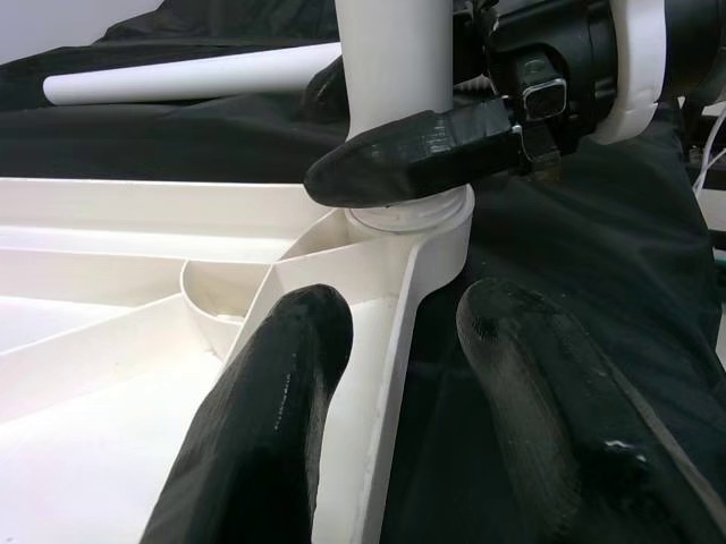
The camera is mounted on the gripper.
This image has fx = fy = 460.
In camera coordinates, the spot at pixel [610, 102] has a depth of 146mm.
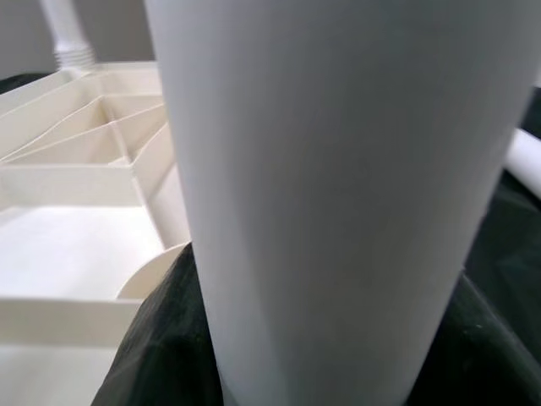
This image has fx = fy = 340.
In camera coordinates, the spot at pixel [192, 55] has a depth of 48mm.
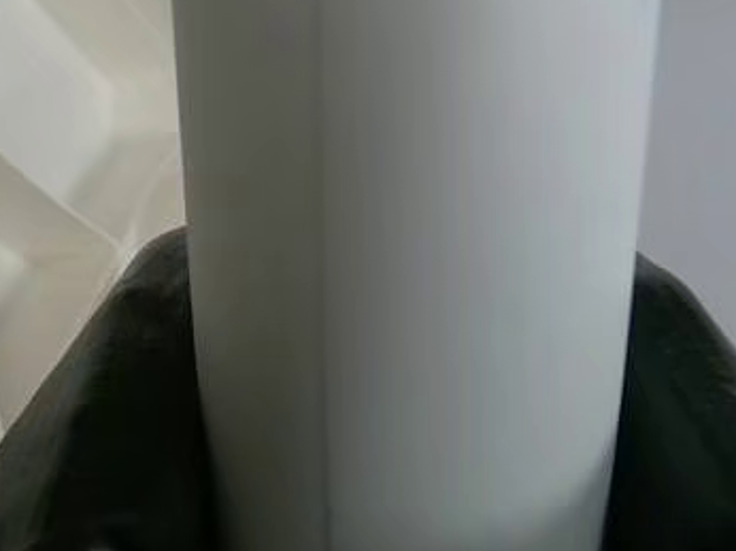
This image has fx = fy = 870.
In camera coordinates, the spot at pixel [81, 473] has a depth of 57mm.
